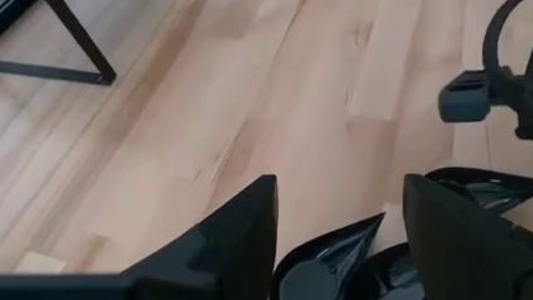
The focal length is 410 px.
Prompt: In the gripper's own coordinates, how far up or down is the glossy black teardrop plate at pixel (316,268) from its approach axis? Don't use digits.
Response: down five inches

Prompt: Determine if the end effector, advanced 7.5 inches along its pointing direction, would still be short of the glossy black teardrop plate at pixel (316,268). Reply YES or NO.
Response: NO

